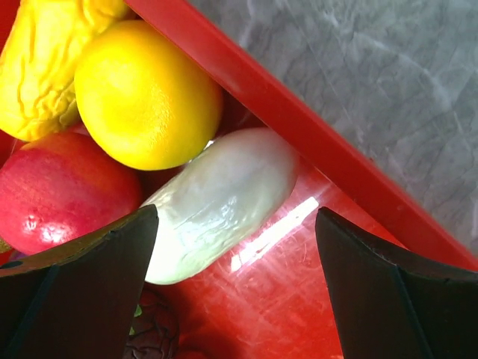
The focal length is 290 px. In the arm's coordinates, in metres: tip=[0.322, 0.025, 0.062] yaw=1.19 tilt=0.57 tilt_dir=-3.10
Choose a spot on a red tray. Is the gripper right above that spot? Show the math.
Red tray: pixel (258, 304)
Spot straight below the gripper: (234, 214)
Error right in the picture ≈ 0.003 m
Error up in the picture ≈ -0.104 m
Picture right, in the arm's axes = (cos(yaw), sin(yaw)) = (cos(1.19), sin(1.19)) = (0.372, 0.928)
Picture up, in the arm's axes = (-sin(yaw), cos(yaw)) = (-0.928, 0.372)
Move = error right · picture right + error up · picture up = 0.003 · (0.372, 0.928) + (-0.104) · (-0.928, 0.372) = (0.098, -0.036) m
Goal = tip + move = (0.322, 0.025) + (0.098, -0.036) = (0.420, -0.011) m
Distance to move = √(0.098² + (-0.036)²) = 0.104 m
Lined up (within 0.02 m)? 0.104 ≥ 0.02, so no
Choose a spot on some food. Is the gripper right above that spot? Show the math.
Food: pixel (150, 105)
Spot straight below the gripper: (234, 214)
Error right in the picture ≈ -0.035 m
Error up in the picture ≈ 0.054 m
Picture right, in the arm's axes = (cos(yaw), sin(yaw)) = (cos(1.19), sin(1.19)) = (0.372, 0.928)
Picture up, in the arm's axes = (-sin(yaw), cos(yaw)) = (-0.928, 0.372)
Move = error right · picture right + error up · picture up = -0.035 · (0.372, 0.928) + 0.054 · (-0.928, 0.372) = (-0.063, -0.012) m
Goal = tip + move = (0.322, 0.025) + (-0.063, -0.012) = (0.259, 0.013) m
Distance to move = √((-0.063)² + (-0.012)²) = 0.064 m
Lined up (within 0.02 m)? 0.064 ≥ 0.02, so no
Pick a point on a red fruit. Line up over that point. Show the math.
Red fruit: pixel (63, 190)
Spot straight below the gripper: (234, 214)
Error right in the picture ≈ -0.088 m
Error up in the picture ≈ 0.010 m
Picture right, in the arm's axes = (cos(yaw), sin(yaw)) = (cos(1.19), sin(1.19)) = (0.372, 0.928)
Picture up, in the arm's axes = (-sin(yaw), cos(yaw)) = (-0.928, 0.372)
Move = error right · picture right + error up · picture up = -0.088 · (0.372, 0.928) + 0.010 · (-0.928, 0.372) = (-0.042, -0.078) m
Goal = tip + move = (0.322, 0.025) + (-0.042, -0.078) = (0.280, -0.053) m
Distance to move = √((-0.042)² + (-0.078)²) = 0.089 m
Lined up before the move (within 0.02 m)? 0.089 ≥ 0.02, so no
